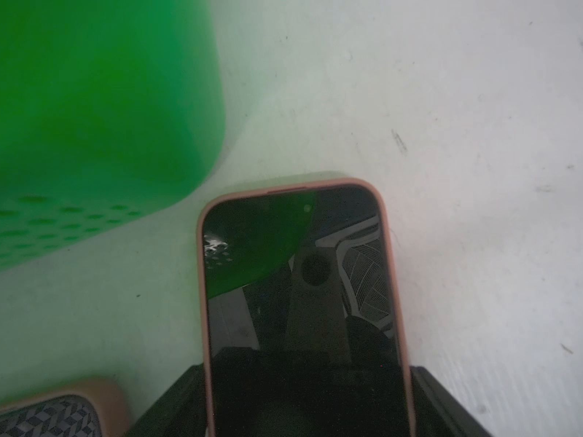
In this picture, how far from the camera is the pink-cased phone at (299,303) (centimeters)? 8.9
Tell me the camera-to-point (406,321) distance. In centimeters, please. 9.9
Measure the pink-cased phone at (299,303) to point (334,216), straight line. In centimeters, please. 3.3
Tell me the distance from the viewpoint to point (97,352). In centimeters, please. 9.3
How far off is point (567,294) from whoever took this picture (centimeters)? 10.3
